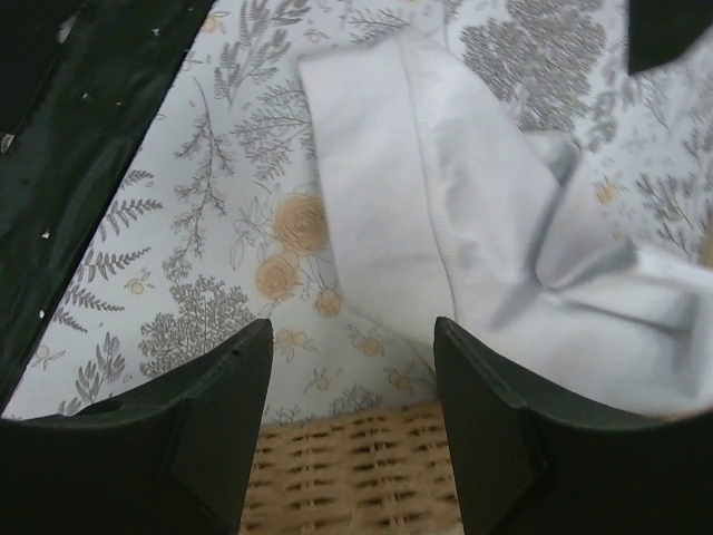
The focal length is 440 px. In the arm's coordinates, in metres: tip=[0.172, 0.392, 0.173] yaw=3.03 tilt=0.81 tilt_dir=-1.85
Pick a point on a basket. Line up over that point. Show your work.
Basket: pixel (368, 473)
Going straight down, the gripper lands at: (317, 284)
Error right in the image ≈ 0.021 m
Error up in the image ≈ -0.097 m
Image right, in the arm's axes = (cos(yaw), sin(yaw)) = (cos(3.03), sin(3.03)) = (-0.994, 0.111)
Image up, in the arm's axes = (-sin(yaw), cos(yaw)) = (-0.111, -0.994)
Move = error right · image right + error up · image up = 0.021 · (-0.994, 0.111) + (-0.097) · (-0.111, -0.994) = (-0.010, 0.099) m
Goal = tip + move = (0.172, 0.392) + (-0.010, 0.099) = (0.162, 0.491) m
Distance to move = √((-0.010)² + 0.099²) = 0.100 m
Lined up before moving (within 0.02 m)? 0.100 ≥ 0.02, so no
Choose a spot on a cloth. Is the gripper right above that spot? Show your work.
Cloth: pixel (469, 227)
Going straight down, the gripper lands at: (317, 284)
Error right in the image ≈ 0.096 m
Error up in the image ≈ 0.038 m
Image right, in the arm's axes = (cos(yaw), sin(yaw)) = (cos(3.03), sin(3.03)) = (-0.994, 0.111)
Image up, in the arm's axes = (-sin(yaw), cos(yaw)) = (-0.111, -0.994)
Move = error right · image right + error up · image up = 0.096 · (-0.994, 0.111) + 0.038 · (-0.111, -0.994) = (-0.100, -0.027) m
Goal = tip + move = (0.172, 0.392) + (-0.100, -0.027) = (0.072, 0.365) m
Distance to move = √((-0.100)² + (-0.027)²) = 0.104 m
Lined up (within 0.02 m)? 0.104 ≥ 0.02, so no
